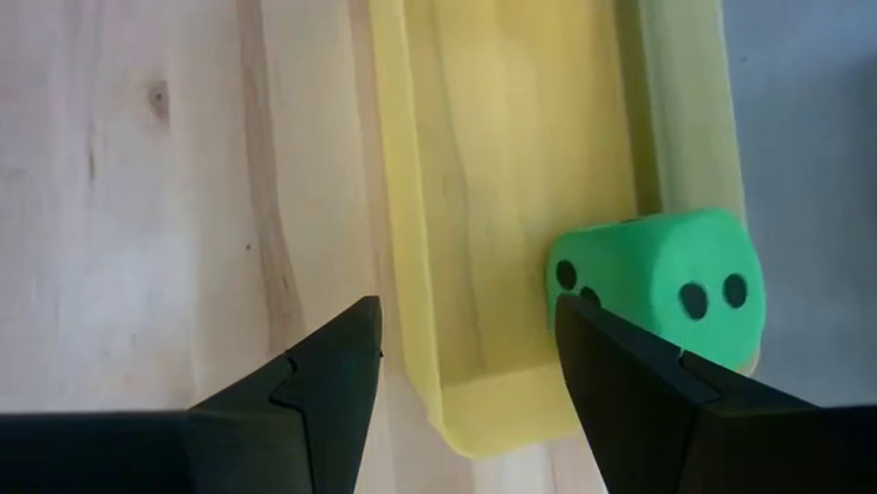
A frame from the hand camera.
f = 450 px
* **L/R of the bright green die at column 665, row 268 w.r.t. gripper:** Right.
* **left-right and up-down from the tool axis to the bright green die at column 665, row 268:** Right 9.0 cm; down 2.3 cm.
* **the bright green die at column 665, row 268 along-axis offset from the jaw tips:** 8.6 cm.
